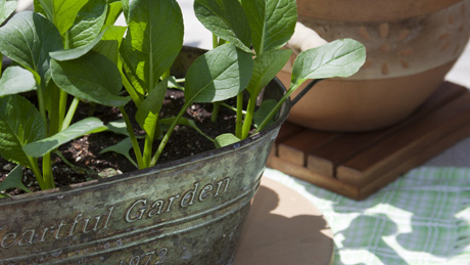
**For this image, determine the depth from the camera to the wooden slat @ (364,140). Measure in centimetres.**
93.5 centimeters.

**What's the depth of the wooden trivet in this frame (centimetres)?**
92.3 centimeters.

